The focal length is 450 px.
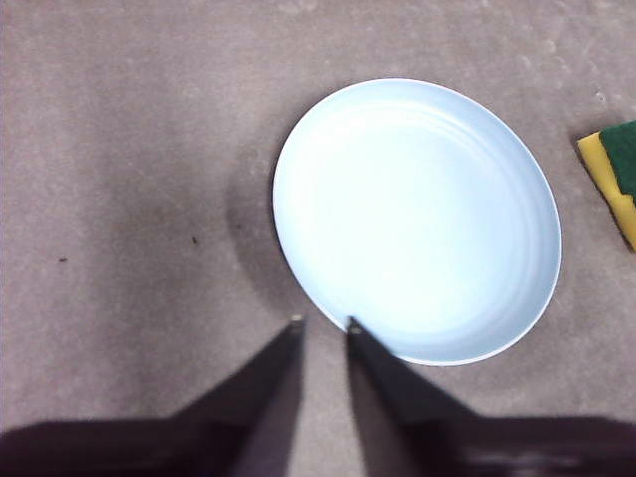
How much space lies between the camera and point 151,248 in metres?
0.284

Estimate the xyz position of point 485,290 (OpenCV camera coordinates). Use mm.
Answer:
(117, 36, 315)

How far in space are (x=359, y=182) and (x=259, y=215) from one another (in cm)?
7.5

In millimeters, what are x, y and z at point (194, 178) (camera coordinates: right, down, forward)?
(-83, -40, 306)

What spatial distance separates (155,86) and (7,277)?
0.511 feet

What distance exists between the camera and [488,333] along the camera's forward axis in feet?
0.958

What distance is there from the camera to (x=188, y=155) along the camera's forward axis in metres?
0.311

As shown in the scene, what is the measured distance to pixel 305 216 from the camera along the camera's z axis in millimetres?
309

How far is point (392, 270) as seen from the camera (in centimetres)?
30.8

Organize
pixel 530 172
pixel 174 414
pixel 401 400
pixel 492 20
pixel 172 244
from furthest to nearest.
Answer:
pixel 492 20
pixel 530 172
pixel 172 244
pixel 174 414
pixel 401 400

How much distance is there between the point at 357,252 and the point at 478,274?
0.290ft

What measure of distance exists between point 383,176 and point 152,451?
0.293 metres

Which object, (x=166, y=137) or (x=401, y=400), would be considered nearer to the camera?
(x=401, y=400)

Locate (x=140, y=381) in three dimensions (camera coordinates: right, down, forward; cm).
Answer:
(-10.0, 8.0, 25.8)

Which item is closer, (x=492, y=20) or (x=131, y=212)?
(x=131, y=212)

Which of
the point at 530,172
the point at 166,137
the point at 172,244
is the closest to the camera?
the point at 172,244

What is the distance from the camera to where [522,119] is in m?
0.383

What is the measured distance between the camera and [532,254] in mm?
328

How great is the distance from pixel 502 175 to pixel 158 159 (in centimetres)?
25.2

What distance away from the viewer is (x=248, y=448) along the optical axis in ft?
0.240

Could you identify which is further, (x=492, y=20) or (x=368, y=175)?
(x=492, y=20)

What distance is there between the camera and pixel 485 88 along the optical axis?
38.6 centimetres

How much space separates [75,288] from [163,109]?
0.133 metres
